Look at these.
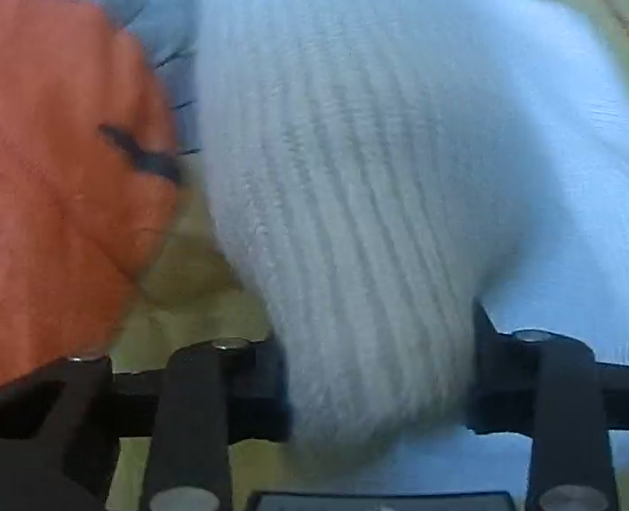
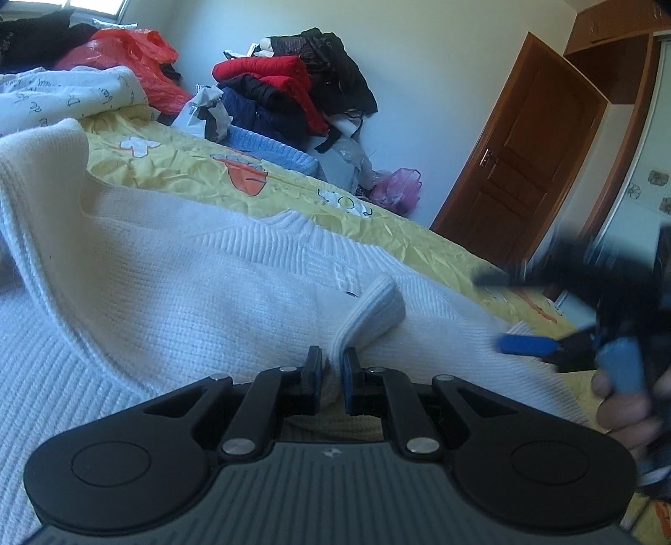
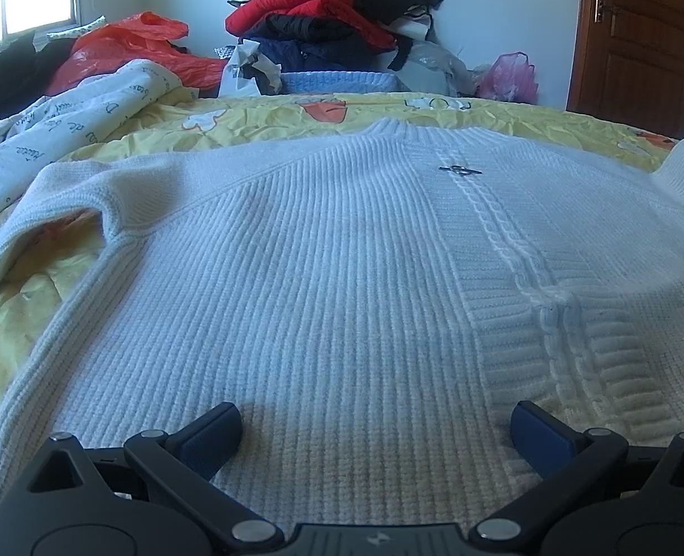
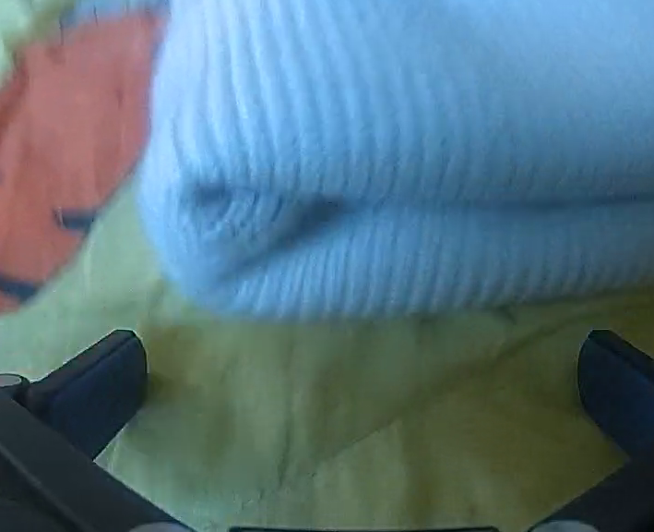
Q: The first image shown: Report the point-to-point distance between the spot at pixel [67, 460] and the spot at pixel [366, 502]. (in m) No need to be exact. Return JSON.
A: {"result_m": 0.04}
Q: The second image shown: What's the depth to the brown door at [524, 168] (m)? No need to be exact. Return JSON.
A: {"result_m": 1.94}
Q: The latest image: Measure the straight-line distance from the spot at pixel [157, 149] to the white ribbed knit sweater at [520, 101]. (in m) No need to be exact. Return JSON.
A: {"result_m": 0.07}
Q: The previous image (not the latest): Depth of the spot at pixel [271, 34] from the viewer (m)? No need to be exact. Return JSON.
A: {"result_m": 1.46}
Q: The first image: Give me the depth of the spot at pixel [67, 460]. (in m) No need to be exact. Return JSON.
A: {"result_m": 0.08}
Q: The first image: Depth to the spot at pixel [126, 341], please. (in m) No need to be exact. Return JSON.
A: {"result_m": 0.16}
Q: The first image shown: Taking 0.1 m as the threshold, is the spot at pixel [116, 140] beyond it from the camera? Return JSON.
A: {"result": true}
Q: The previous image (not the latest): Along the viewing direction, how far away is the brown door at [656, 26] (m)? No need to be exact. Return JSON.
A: {"result_m": 1.49}
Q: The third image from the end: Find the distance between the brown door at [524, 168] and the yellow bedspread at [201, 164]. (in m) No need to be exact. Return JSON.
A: {"result_m": 2.38}
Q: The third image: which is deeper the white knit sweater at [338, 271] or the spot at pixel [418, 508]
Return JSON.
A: {"result": "white knit sweater at [338, 271]"}
